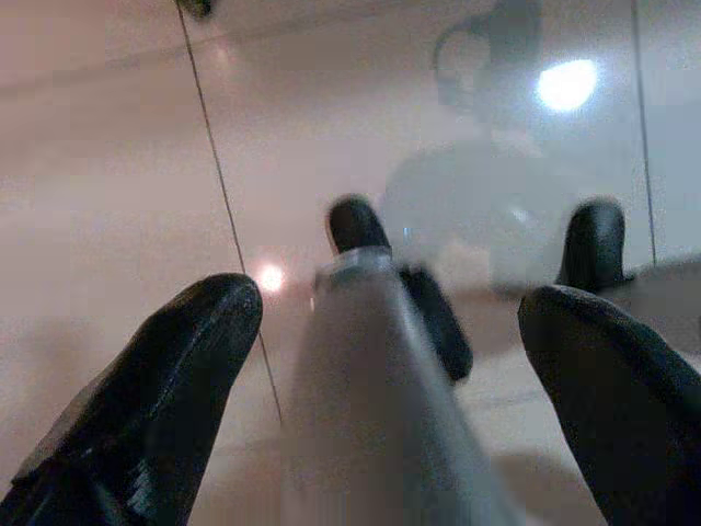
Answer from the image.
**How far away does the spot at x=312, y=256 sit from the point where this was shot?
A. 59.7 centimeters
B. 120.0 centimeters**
A

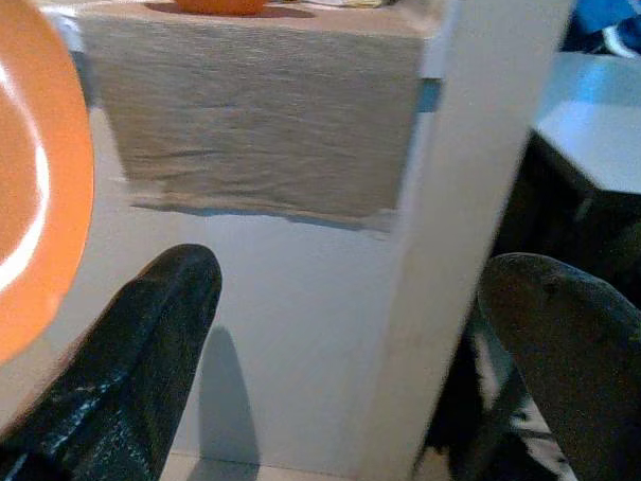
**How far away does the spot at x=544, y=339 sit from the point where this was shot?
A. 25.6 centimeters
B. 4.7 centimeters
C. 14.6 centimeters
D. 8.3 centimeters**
D

